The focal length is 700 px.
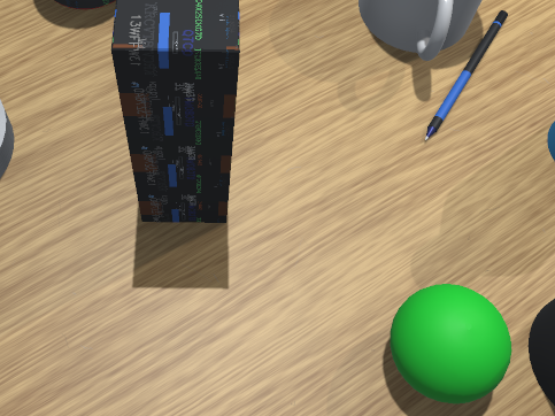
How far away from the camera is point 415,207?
0.49 metres

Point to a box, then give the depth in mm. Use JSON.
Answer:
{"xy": [179, 12], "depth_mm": 312}

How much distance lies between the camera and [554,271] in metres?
0.48

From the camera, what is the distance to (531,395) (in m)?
0.45

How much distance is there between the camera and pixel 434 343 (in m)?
0.39

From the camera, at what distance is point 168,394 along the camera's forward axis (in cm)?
42.4

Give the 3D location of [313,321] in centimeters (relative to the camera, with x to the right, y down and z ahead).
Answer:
(2.2, 7.1, 45.2)

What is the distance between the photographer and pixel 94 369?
425 mm

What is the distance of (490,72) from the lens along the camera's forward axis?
550 mm

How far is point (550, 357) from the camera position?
0.43 meters

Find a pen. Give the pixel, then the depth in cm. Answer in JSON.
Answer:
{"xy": [465, 74], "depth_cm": 53.9}
